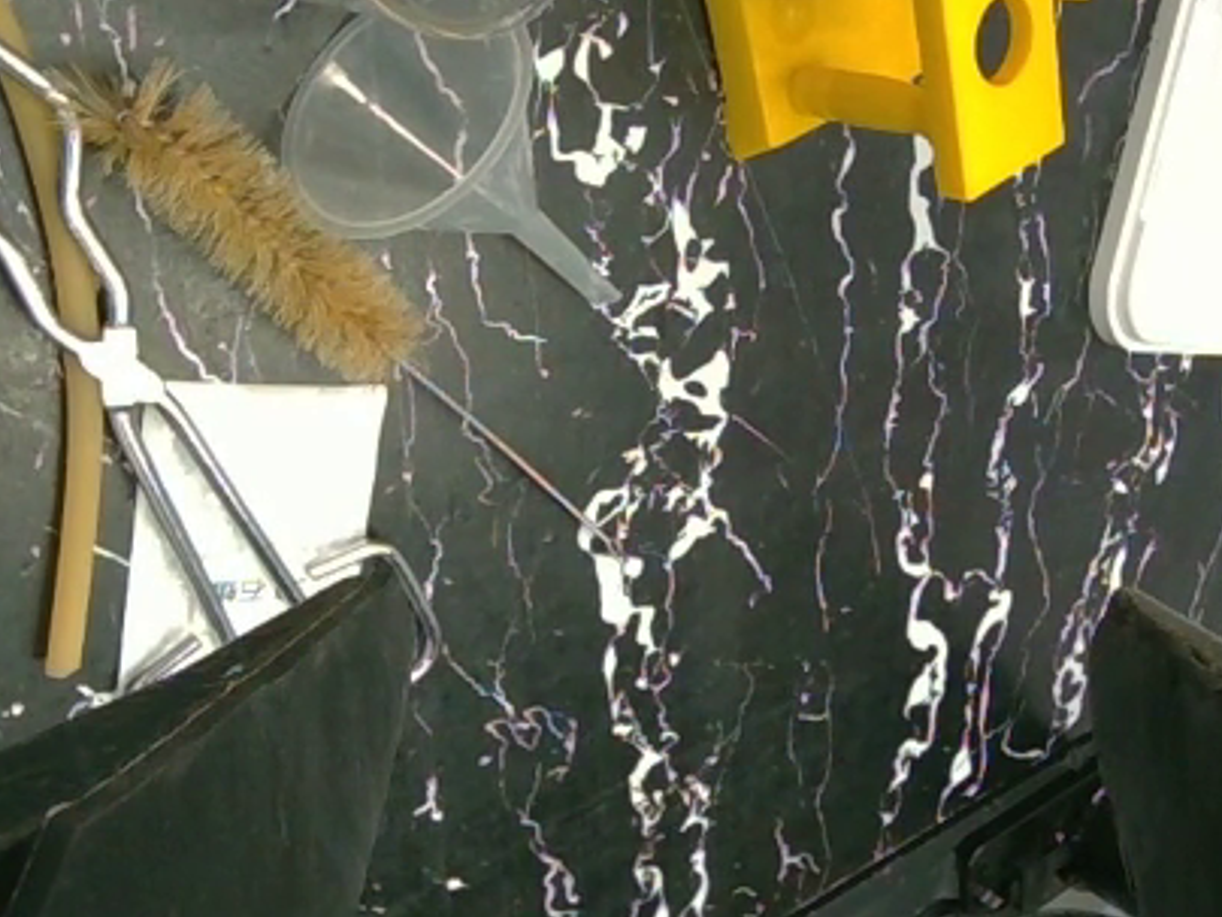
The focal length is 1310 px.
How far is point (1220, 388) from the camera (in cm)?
62.3
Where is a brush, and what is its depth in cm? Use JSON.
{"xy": [210, 177], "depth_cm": 27.3}
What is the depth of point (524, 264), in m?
0.35
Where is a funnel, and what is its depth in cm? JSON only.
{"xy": [403, 116], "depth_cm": 30.2}
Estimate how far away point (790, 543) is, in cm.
45.8
